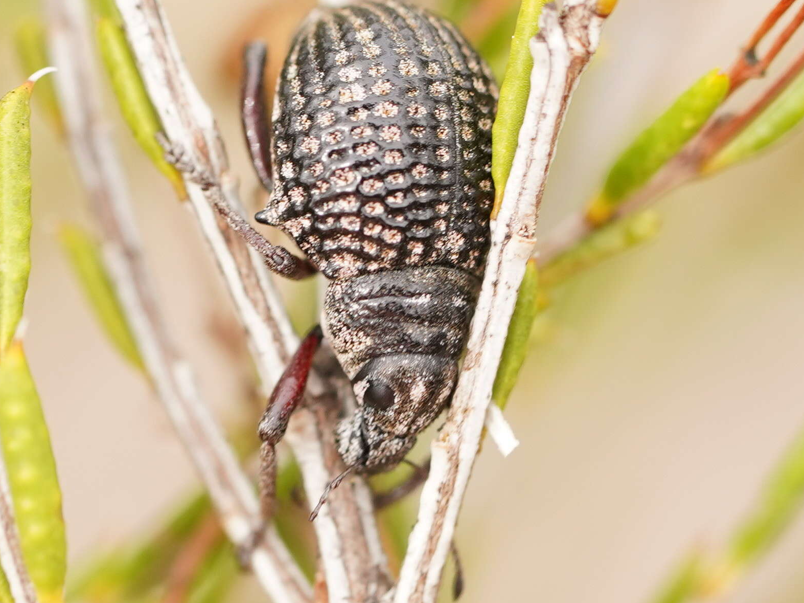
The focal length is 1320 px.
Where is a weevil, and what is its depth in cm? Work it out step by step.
Position in the image: (377, 213)
Endpoints: (373, 4), (377, 470)
Apparent size = √((377 - 373)² + (470 - 4)²) = 466 px
Physical size ≈ 1.2 cm
Distance = focal length · physical size / apparent size = 1320 · 1.2 / 466 = 3.4 cm
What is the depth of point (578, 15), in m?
0.03
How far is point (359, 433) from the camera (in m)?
0.03
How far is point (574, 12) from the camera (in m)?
0.03
